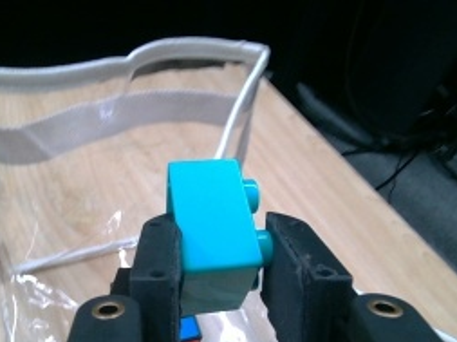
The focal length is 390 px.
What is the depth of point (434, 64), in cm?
133.8
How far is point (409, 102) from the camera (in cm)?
145.3
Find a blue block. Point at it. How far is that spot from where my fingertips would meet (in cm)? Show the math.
Where the fingertips would meet: pixel (220, 240), depth: about 11.2 cm
Blue block: pixel (212, 205), depth: about 8.9 cm
Forward = object depth - fingertip depth = 8.9 - 11.2 = -2.3 cm
Right of the fingertips: about -0.4 cm
Down from the fingertips: about -0.9 cm
Straight-line distance = sqrt(forward^2 + right^2 + down^2) = sqrt((-2.3)^2 + (-0.4)^2 + (-0.9)^2) = 2.5 cm
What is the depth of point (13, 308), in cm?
32.0
